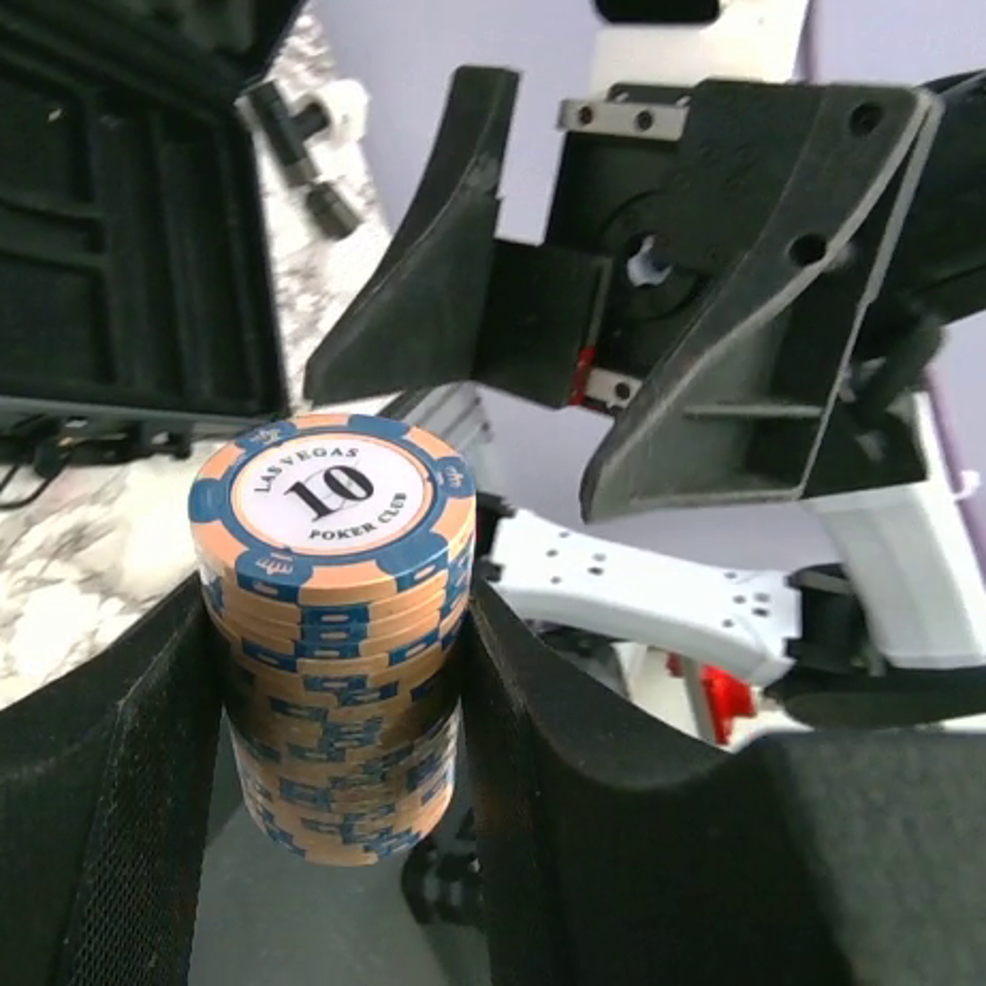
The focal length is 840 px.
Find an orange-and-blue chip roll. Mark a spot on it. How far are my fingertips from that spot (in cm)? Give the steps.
Where the fingertips would meet: pixel (342, 590), depth ≈ 14.9 cm
Orange-and-blue chip roll: pixel (331, 517), depth ≈ 11.2 cm
Forward = object depth − fingertip depth = 11.2 − 14.9 = -3.7 cm
Right of the fingertips ≈ 0.0 cm
Down from the fingertips ≈ -1.4 cm
Total distance = √(forward² + right² + down²) = √((-3.7)² + 0.0² + (-1.4)²) = 4.0 cm
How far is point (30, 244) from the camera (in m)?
0.426
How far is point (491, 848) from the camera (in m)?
0.106
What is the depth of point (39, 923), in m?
0.064
